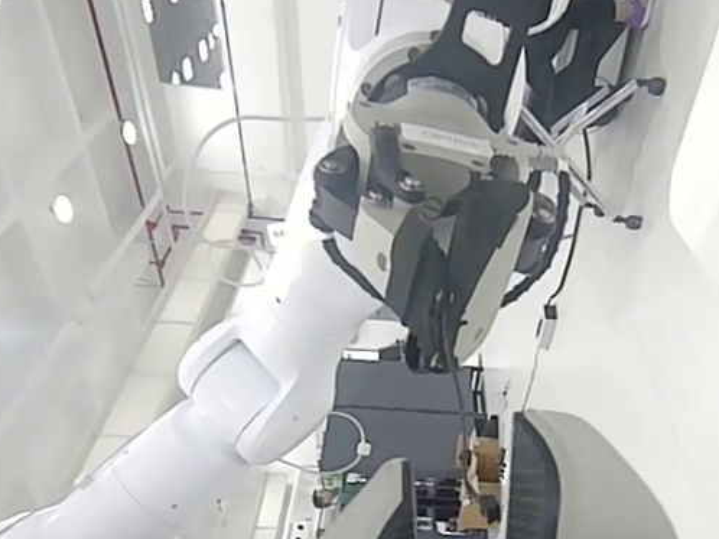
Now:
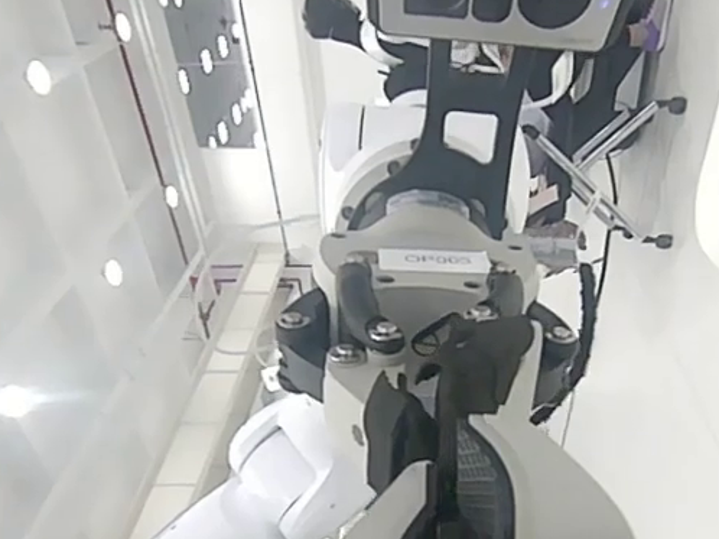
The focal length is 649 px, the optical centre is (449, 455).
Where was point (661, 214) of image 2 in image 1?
[633, 195]
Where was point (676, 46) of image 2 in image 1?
[659, 26]
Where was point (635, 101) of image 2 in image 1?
[616, 78]
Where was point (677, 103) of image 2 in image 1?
[657, 83]
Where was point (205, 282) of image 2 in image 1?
[162, 227]
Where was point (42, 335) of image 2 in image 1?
out of view
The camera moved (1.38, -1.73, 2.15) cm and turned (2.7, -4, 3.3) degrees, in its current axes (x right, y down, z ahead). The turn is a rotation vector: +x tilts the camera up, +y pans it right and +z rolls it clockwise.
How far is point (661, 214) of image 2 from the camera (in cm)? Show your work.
In image 1: (633, 195)
Lens distortion: small
With the camera's turn undone = (633, 195) rotated by (-2.7, 4, -3.3) degrees = (665, 213)
Disparity in x = 665 - 661 = 4 px, too small to triangulate
Estimated depth ≈ 256.0 cm
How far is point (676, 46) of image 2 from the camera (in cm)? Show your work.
In image 1: (659, 26)
Lens distortion: small
With the camera's turn undone = (659, 26) rotated by (-2.7, 4, -3.3) degrees = (679, 47)
Disparity in x = 679 - 676 = 3 px, too small to triangulate
Estimated depth ≈ 236.4 cm
